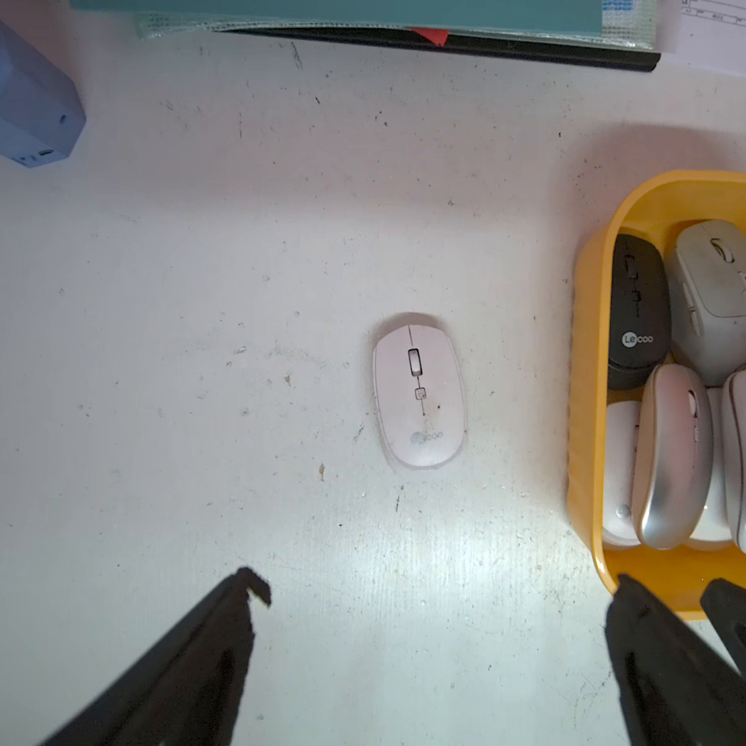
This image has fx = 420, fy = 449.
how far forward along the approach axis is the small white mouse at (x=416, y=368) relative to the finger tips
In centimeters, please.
17.6 centimeters
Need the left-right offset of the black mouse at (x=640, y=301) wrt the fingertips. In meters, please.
0.139 meters right
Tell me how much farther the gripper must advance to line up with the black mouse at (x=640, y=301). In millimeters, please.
200 millimeters
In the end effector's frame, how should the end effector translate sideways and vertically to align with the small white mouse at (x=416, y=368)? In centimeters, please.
0.7 centimeters left, then 3.4 centimeters down
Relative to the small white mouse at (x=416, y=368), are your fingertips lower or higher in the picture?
lower
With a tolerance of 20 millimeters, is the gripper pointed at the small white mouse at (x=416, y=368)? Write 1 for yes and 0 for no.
0
